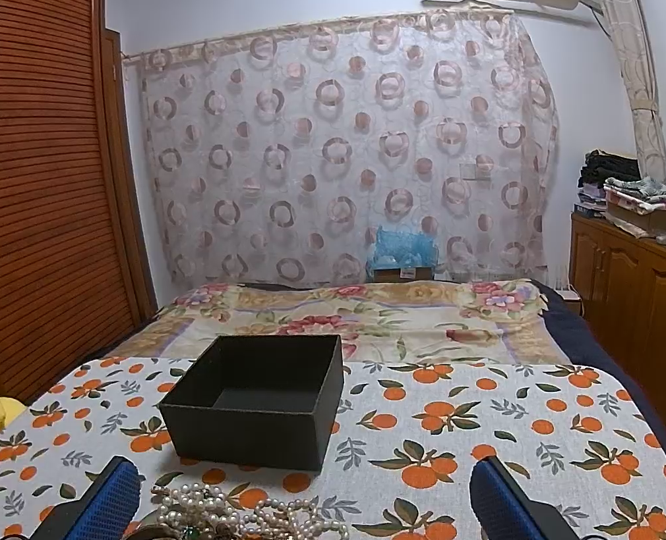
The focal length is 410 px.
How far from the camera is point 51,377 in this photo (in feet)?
3.051

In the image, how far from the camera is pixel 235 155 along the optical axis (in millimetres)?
2197

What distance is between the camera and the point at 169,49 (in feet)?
6.778

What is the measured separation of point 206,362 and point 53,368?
906 millimetres

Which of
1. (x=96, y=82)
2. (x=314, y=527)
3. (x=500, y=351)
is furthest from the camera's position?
(x=96, y=82)

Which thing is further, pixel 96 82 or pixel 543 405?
pixel 96 82

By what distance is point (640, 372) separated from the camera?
4.237 feet

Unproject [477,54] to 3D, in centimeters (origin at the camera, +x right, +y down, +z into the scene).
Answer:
(78.3, -120.7, 189.2)

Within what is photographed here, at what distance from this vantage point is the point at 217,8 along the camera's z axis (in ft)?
6.599

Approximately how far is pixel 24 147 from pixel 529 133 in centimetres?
221.7

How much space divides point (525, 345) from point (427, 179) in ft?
4.228

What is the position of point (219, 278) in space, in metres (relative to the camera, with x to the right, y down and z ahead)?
(-0.680, 0.039, 2.398)

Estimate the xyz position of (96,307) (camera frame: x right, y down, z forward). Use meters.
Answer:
(-0.785, 0.095, 1.190)

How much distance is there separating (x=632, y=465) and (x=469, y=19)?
2.296 meters

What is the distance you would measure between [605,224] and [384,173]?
46.78 inches

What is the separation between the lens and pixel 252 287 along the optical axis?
5.334ft

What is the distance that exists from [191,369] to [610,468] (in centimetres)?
37.4

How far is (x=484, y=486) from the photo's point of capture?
0.297ft

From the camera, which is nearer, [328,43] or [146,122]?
[328,43]

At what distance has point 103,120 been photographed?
4.042 feet

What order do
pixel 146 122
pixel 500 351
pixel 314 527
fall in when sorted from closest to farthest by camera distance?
pixel 314 527
pixel 500 351
pixel 146 122

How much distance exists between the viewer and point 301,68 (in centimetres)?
204.7

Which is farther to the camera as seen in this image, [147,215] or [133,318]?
[147,215]
